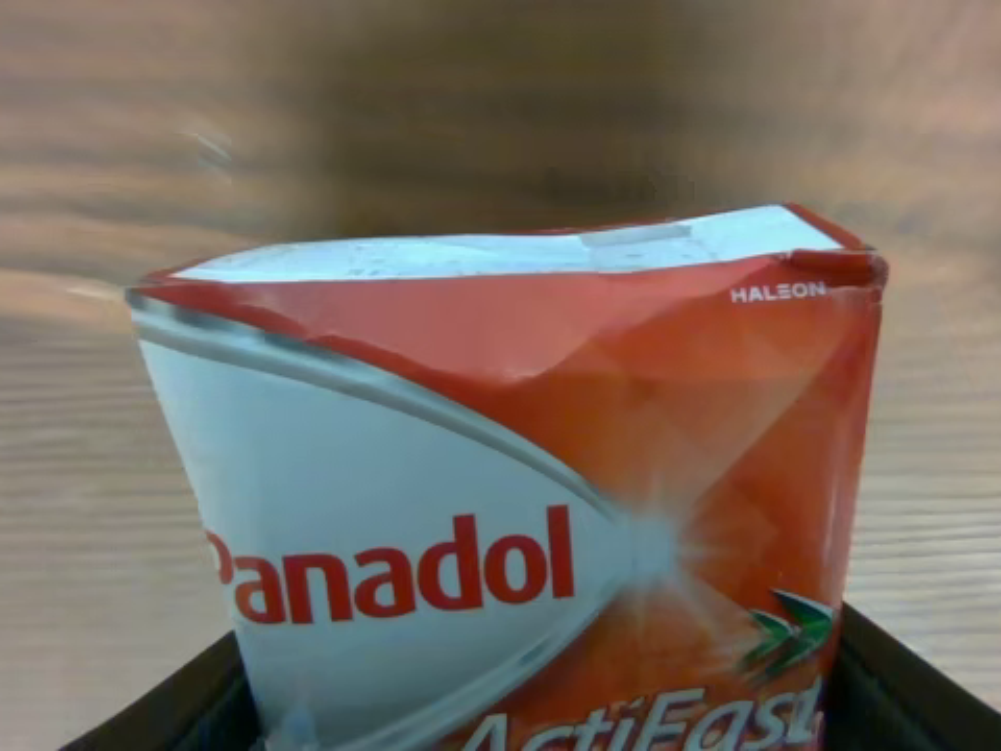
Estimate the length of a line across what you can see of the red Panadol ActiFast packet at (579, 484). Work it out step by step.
Real size ~ 6.2 cm
Edges: (199, 498), (856, 475)
Apparent size = sqrt((856 - 199)**2 + (498 - 475)**2) = 657 px
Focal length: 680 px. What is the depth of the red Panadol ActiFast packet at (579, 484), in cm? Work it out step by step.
Distance = focal length * real size / apparent size = 680 * 6.2 / 657 = 6.4 cm
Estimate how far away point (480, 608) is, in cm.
6.2
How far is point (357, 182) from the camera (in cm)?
13.5
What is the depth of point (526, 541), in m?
0.061
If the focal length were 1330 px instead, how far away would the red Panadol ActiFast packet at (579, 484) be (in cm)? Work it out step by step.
Distance = focal length * real size / apparent size = 1330 * 6.2 / 657 = 12.6 cm
